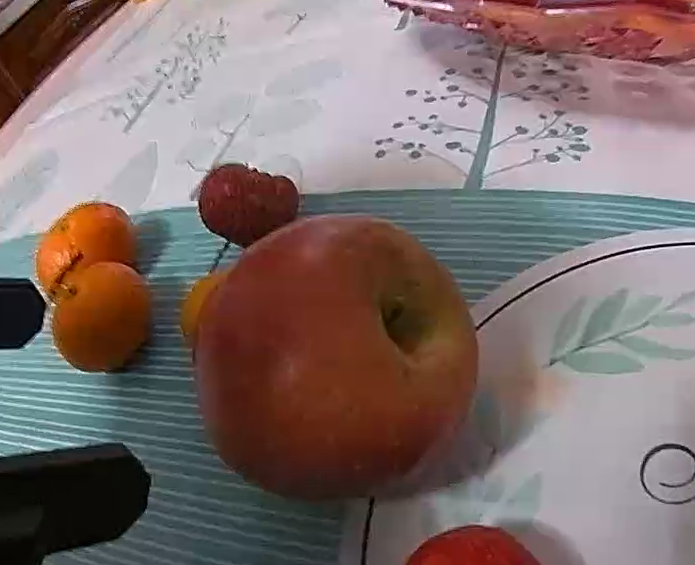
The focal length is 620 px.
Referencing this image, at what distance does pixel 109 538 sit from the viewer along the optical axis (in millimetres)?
98

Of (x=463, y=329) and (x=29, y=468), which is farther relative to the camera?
(x=463, y=329)

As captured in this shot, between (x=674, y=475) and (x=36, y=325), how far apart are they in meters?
0.174

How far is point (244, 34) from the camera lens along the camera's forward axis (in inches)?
15.34

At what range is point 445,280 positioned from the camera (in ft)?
0.461

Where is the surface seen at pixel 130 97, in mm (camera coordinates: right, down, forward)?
(-154, -134, 394)

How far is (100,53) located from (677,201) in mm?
514

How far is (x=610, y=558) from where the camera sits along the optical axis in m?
0.120

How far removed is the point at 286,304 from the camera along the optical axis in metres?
0.123

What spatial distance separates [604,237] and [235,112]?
8.17 inches

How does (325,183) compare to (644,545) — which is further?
(325,183)

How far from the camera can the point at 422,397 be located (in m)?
0.124

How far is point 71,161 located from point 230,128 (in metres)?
0.137

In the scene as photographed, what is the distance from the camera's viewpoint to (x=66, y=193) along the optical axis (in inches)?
13.37

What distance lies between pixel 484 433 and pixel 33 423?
184 mm

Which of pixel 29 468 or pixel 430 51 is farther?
pixel 430 51

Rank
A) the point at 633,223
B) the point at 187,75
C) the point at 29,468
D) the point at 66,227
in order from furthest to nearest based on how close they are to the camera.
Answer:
the point at 187,75 → the point at 66,227 → the point at 633,223 → the point at 29,468

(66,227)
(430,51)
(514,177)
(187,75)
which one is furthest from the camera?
(187,75)

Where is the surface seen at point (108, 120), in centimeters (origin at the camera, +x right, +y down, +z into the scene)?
(-16.4, -11.6, 38.4)

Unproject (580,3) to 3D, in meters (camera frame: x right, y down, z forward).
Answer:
(0.058, -0.083, 0.153)

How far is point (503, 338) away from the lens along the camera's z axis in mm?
170

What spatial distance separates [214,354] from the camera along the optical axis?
12.8 centimetres

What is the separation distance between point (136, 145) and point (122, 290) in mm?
159
